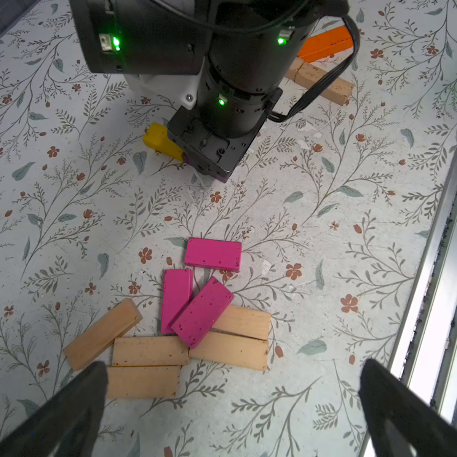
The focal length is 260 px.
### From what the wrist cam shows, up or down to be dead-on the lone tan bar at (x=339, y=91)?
up

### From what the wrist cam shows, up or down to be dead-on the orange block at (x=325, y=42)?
up

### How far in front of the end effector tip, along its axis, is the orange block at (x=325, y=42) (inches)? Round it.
15

